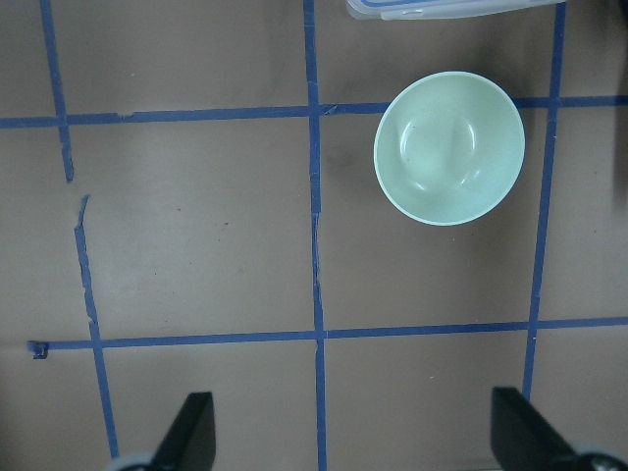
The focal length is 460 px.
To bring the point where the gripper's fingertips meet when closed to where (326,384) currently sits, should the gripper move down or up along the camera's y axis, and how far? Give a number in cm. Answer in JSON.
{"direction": "down", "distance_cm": 11.4}

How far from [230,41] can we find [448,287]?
1.108 feet

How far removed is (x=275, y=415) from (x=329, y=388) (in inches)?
2.85

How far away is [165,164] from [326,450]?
38.0 centimetres

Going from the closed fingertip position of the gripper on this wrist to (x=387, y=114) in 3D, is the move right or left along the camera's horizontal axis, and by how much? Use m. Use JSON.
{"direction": "right", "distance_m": 0.050}

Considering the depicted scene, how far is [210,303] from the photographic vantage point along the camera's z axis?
49.9cm

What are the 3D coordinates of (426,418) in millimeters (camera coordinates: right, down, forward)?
(131, 217, 541)

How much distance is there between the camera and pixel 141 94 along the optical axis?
44.4 centimetres

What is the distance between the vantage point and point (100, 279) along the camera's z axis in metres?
0.489

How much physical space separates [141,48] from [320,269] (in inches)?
11.02

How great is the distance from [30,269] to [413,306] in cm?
41.4

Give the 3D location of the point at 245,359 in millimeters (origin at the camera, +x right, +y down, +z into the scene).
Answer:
(-79, 140, 516)

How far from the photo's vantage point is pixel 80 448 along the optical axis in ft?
1.775

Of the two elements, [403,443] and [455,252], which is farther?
[403,443]

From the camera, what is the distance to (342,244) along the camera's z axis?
486mm

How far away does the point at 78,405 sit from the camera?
1.727ft

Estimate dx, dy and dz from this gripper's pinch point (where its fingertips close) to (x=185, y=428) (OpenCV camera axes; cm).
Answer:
(-4.7, -0.6, -3.8)

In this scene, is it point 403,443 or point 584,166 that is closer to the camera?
point 584,166

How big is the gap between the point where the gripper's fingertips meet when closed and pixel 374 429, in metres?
0.424

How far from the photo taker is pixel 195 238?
480 millimetres

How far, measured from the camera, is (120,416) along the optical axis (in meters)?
0.531

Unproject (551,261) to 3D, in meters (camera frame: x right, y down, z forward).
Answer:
(0.256, 0.028, 0.495)

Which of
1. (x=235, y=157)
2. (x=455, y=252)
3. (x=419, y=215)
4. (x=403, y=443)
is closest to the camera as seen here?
(x=419, y=215)

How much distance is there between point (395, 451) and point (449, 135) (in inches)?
14.78

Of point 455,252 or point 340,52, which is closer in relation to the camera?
point 340,52

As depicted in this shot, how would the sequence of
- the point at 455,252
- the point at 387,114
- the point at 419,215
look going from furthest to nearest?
the point at 455,252
the point at 419,215
the point at 387,114

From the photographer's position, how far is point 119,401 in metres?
0.527
